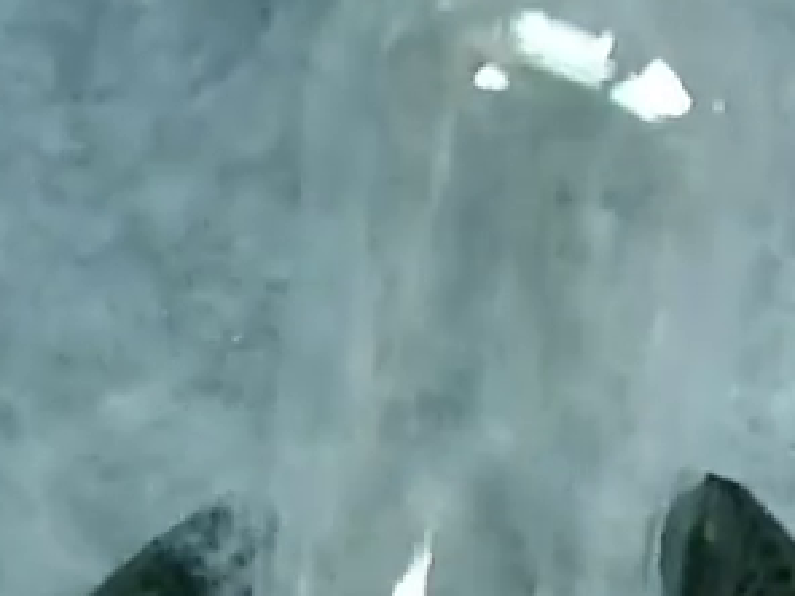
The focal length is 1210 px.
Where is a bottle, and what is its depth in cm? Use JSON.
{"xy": [535, 127], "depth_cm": 12.0}
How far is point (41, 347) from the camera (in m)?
0.13
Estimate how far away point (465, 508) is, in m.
0.13
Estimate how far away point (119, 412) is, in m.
0.13
